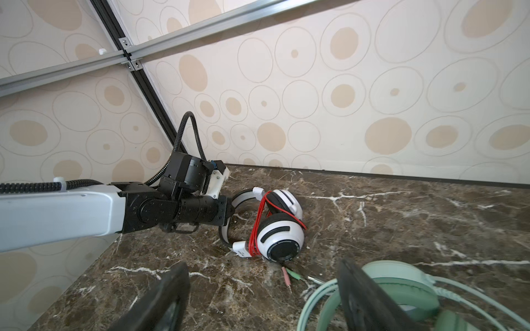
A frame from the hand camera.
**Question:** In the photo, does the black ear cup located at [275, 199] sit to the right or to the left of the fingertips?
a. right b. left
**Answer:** a.

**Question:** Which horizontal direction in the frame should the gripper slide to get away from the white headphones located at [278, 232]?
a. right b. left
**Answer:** b.

